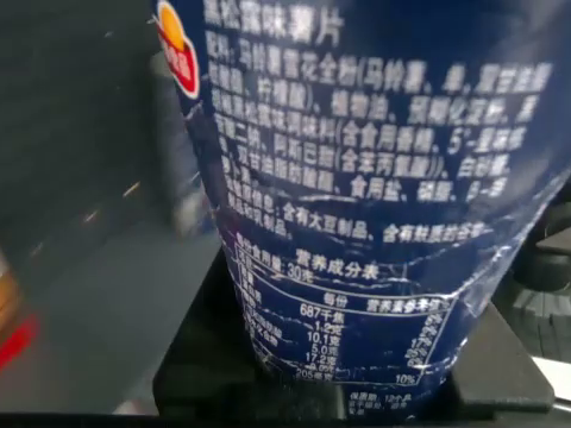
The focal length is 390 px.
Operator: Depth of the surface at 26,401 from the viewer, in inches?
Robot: 11.7 inches
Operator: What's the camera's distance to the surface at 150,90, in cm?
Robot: 42.9 centimetres
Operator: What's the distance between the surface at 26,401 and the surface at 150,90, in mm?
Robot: 311 millimetres
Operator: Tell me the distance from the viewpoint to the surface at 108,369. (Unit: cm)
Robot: 32.6 centimetres
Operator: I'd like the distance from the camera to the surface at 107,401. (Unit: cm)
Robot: 30.6 centimetres
